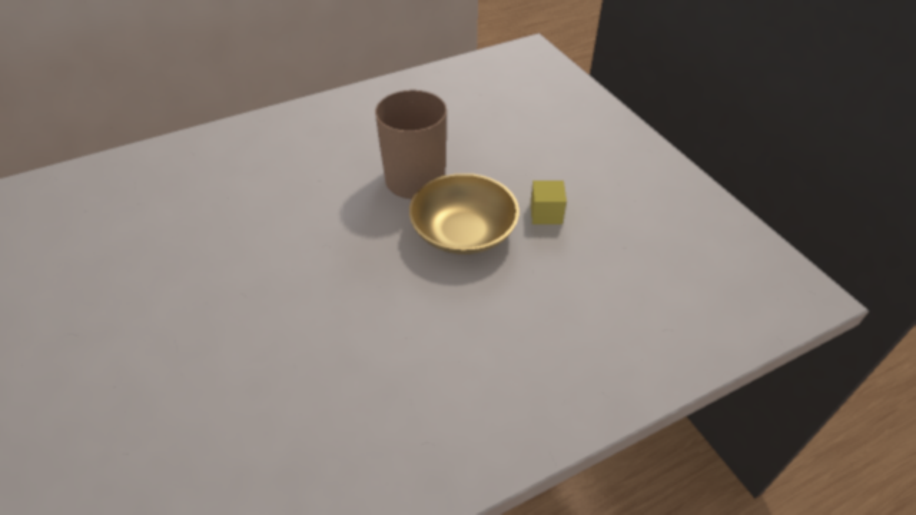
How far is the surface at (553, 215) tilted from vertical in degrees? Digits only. 0
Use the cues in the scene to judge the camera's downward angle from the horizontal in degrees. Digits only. 48
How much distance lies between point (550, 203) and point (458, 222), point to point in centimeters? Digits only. 12.1
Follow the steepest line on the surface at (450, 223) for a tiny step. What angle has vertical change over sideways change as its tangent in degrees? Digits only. 0
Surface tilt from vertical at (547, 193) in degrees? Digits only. 89
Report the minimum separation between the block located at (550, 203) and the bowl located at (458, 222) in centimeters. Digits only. 2.1
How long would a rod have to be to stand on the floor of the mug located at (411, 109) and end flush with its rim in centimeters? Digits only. 10.7
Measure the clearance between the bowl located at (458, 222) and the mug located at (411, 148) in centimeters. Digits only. 0.9
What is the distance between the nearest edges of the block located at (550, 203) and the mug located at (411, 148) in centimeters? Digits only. 12.1
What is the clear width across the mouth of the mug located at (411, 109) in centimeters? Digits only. 8.8
